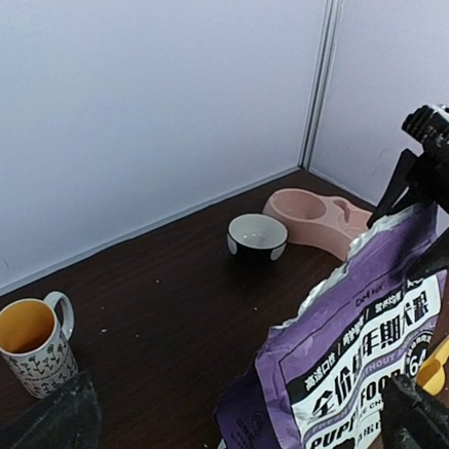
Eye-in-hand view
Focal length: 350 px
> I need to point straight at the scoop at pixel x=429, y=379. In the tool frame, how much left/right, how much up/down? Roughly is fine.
Move the gripper 27 cm to the right and 28 cm down.
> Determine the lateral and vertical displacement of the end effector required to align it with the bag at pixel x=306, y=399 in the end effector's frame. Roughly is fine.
Aligning the claw with the bag at pixel x=306, y=399 in the gripper's frame takes 4 cm to the right and 10 cm down.
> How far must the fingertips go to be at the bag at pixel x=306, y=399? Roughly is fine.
About 13 cm.
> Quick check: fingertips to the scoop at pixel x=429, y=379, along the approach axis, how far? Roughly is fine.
Looks like 22 cm.
